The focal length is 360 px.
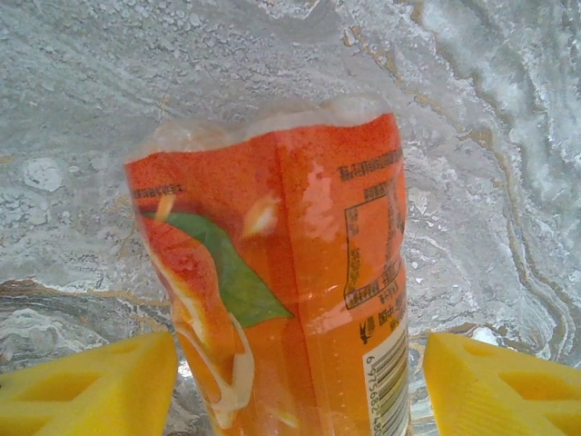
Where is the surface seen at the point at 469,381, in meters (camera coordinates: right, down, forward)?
(0.034, 0.032, 0.069)

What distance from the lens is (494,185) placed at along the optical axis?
140 mm

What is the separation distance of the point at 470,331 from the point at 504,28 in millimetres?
120

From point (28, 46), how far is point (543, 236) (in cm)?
19.6

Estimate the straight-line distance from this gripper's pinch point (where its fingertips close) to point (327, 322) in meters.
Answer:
0.032

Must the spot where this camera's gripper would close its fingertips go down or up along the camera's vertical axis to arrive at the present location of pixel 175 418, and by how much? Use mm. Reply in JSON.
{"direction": "down", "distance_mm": 40}

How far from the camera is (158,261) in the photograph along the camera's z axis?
0.239ft

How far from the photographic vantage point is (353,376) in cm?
7.1

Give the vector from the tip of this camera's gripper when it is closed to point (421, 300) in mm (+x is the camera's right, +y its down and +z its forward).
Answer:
(50, -2, 51)

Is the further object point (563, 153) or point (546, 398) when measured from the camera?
point (563, 153)

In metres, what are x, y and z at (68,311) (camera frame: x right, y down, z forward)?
(-0.075, 0.031, 0.116)

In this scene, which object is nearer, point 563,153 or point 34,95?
point 34,95

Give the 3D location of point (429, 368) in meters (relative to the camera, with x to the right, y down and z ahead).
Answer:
(0.034, 0.038, 0.090)

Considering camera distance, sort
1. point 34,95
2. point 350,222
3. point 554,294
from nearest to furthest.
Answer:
point 350,222, point 34,95, point 554,294

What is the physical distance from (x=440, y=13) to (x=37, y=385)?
152 mm

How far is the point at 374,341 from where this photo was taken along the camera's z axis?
7.2 centimetres

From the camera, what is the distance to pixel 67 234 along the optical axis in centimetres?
11.1

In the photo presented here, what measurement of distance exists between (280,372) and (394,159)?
0.154 ft

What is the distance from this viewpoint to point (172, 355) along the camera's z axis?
0.092 meters

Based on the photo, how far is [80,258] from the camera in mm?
114

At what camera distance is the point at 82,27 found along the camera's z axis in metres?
0.101

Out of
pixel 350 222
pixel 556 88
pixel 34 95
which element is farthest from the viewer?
pixel 556 88

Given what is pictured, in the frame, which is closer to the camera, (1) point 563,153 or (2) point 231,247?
(2) point 231,247

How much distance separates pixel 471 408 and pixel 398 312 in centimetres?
2.2

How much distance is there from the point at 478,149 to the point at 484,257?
4.5 centimetres

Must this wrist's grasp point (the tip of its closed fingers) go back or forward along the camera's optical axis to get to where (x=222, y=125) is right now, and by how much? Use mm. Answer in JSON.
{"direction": "forward", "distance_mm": 21}

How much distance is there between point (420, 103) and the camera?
0.127 metres
